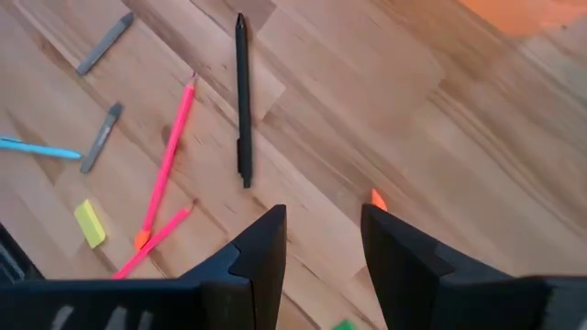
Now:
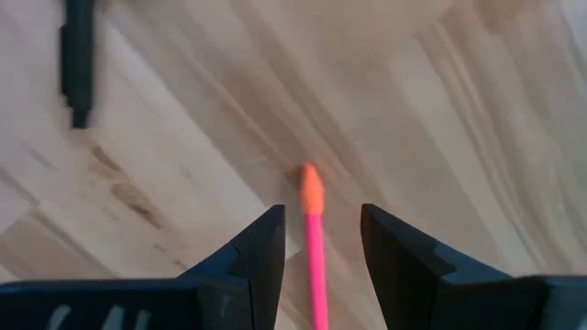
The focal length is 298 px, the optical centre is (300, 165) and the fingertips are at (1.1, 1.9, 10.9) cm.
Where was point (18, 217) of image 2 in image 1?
[218, 242]
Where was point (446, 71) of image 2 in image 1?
[455, 115]
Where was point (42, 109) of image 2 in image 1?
[228, 181]
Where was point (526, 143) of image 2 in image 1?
[537, 150]
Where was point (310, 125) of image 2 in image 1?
[370, 164]
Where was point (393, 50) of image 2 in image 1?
[413, 109]
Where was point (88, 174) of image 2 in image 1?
[251, 214]
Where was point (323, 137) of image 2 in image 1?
[379, 170]
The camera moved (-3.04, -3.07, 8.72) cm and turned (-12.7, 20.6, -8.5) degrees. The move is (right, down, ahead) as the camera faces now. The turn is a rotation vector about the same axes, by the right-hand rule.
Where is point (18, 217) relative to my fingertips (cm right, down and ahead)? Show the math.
Same point in image 1: (218, 242)
Lens distortion: small
Without the rotation = (218, 242) rotated by (12.7, -20.6, 8.5) degrees = (81, 158)
Shift in x = 81 - 18 = 63 px
Pixels from centre = 81 - 300 = -219 px
Depth = (focal length * move right - pixels from centre * move ahead) / shift = (298 * (-3.04) - (-219) * 8.72) / 63 = (-905.92 - (-1909.68)) / 63 = 1003.76 / 63 = 15.9 cm
Right of the camera: about -15.2 cm
Down from the camera: about 2.8 cm
From the fingertips = (right, down, depth) - fingertips = (-15.2, 2.8, 15.9) - (1.1, 1.9, 10.9) = (-16.3, 0.9, 5.0) cm
If I closed now, would that point be between the fingertips? no
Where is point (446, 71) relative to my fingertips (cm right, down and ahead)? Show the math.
Same point in image 1: (455, 115)
Lens distortion: small
Without the rotation = (455, 115) rotated by (12.7, -20.6, 8.5) degrees = (350, 68)
Shift in x = 350 - 446 = -96 px
Pixels from centre = 350 - 300 = 50 px
Depth = (focal length * move right - pixels from centre * move ahead) / shift = (298 * (-3.04) - 50 * 8.72) / (-96) = (-905.92 - 436) / (-96) = -1341.92 / (-96) = 14.0 cm
Right of the camera = (x - centre x) * depth / focal length = (446 - 300) * 14.0 / 298 = 6.9 cm
Down from the camera = (y - centre y) * depth / focal length = (71 - 165) * 14.0 / 298 = -4.4 cm
From the fingertips = (right, down, depth) - fingertips = (6.9, -4.4, 14.0) - (1.1, 1.9, 10.9) = (5.8, -6.3, 3.1) cm
If I closed now, would that point be between the fingertips? no
